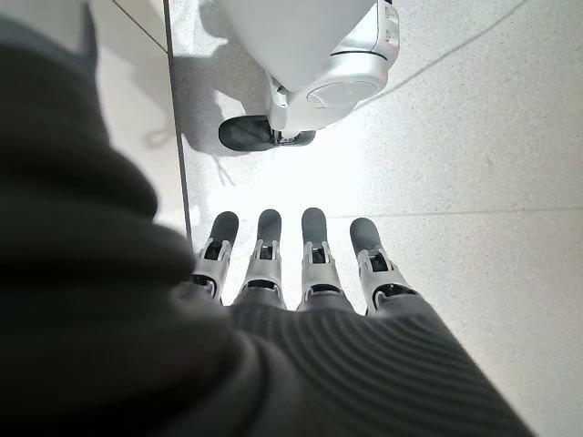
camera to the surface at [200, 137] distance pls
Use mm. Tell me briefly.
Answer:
Roughly 495 mm.
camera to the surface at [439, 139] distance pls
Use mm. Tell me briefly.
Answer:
Roughly 497 mm.
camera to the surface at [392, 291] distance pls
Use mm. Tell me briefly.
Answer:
Roughly 89 mm.
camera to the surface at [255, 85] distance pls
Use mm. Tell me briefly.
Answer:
Roughly 479 mm.
